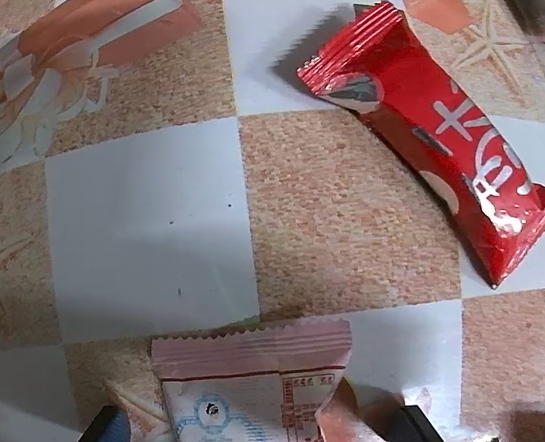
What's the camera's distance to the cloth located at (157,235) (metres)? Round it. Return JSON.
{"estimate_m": 0.11}
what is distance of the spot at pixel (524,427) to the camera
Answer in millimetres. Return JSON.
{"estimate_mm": 107}
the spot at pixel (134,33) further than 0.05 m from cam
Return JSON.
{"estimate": true}
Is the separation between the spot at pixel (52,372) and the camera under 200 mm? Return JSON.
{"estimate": true}
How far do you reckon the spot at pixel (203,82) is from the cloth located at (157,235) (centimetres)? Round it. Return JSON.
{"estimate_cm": 5}
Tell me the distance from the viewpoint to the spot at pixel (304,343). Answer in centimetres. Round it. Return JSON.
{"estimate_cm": 10}
